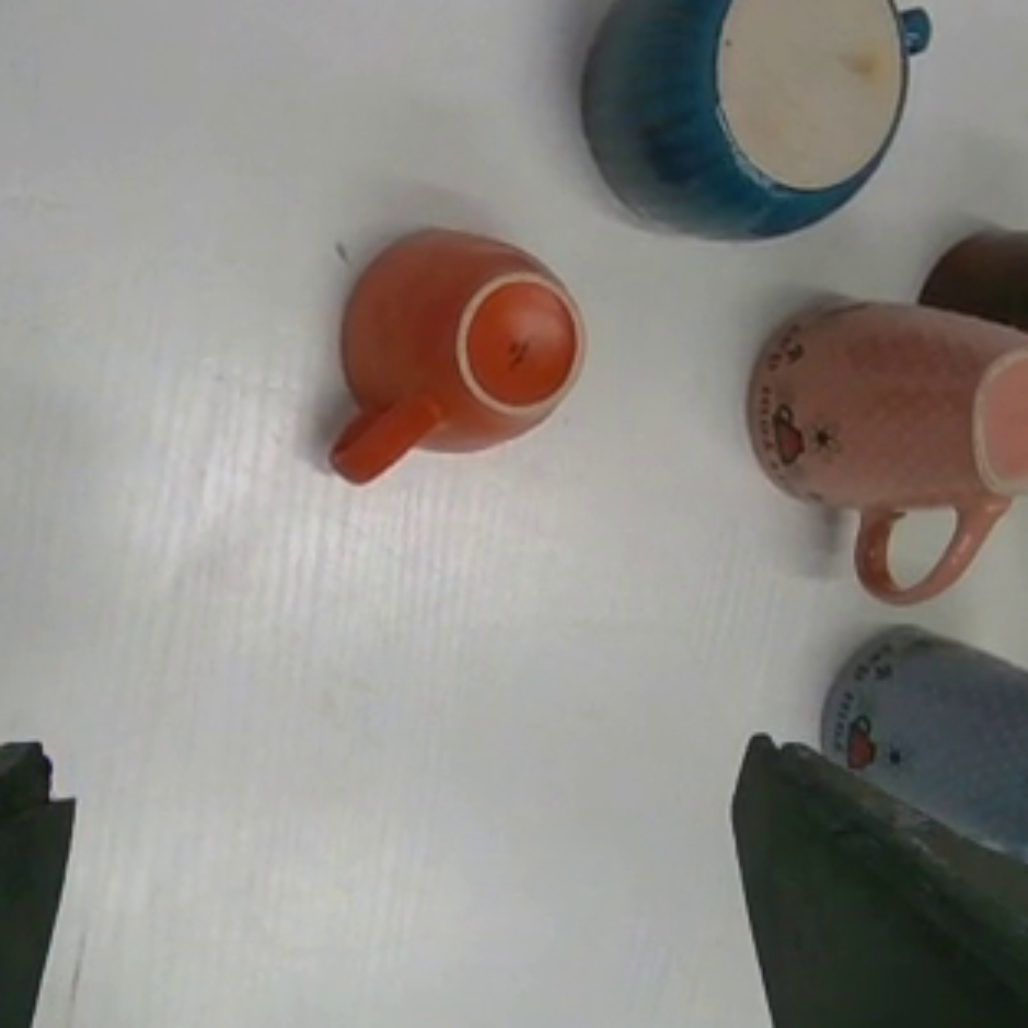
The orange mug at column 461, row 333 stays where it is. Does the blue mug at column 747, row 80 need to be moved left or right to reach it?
left

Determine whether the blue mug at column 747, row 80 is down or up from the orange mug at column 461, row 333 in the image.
up

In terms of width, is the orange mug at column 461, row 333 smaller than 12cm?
Yes.

